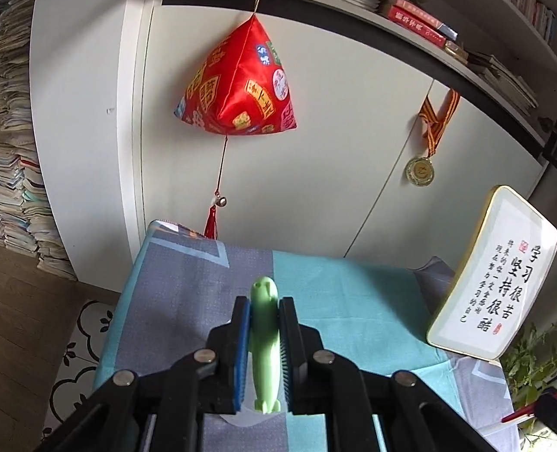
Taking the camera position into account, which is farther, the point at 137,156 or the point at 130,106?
the point at 137,156

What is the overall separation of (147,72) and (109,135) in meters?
0.133

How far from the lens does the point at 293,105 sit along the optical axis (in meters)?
0.440

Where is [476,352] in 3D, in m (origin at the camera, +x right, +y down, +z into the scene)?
(0.320, 0.195, 0.299)

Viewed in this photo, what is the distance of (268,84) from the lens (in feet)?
1.057

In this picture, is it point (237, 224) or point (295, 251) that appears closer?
point (237, 224)

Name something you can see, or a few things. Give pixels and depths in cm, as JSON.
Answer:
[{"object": "cup", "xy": [248, 421], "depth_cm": 19.0}, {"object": "light green pen", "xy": [264, 341], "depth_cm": 11.3}]

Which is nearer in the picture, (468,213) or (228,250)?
(228,250)

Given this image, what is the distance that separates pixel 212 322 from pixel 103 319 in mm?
671

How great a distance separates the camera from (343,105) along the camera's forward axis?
1.444 feet

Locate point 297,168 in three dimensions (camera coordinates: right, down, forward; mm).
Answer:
(39, -115, 526)

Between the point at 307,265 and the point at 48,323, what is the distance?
0.863m

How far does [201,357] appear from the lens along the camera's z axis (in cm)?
7.4

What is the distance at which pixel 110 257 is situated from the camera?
23.50 inches

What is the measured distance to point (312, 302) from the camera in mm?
324

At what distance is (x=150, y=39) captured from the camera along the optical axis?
339 mm

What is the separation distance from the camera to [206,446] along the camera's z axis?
6.50 inches

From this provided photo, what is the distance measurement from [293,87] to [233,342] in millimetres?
440
